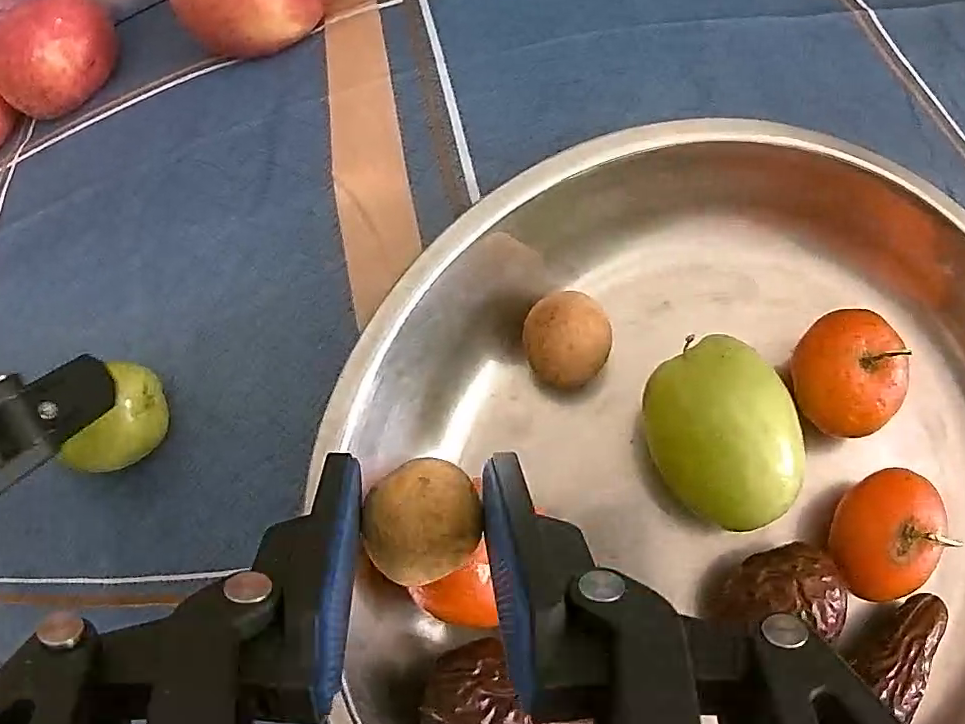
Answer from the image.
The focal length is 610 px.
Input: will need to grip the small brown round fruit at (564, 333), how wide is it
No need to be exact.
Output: approx. 1 in
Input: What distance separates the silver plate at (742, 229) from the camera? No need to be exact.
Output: approx. 7 in
